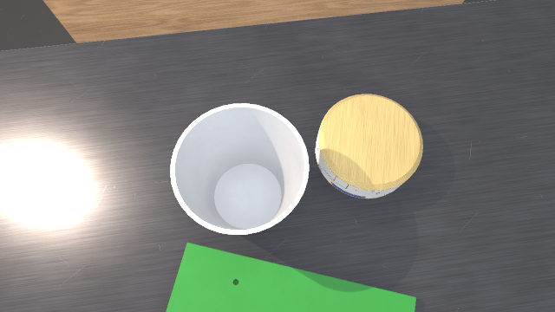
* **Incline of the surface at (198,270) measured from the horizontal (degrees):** 0°
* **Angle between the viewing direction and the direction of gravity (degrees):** 20°
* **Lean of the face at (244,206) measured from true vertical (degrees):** 90°
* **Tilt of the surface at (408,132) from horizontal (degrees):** 0°
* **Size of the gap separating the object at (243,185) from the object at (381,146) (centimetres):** 3 cm
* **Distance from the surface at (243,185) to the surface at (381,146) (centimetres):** 12 cm
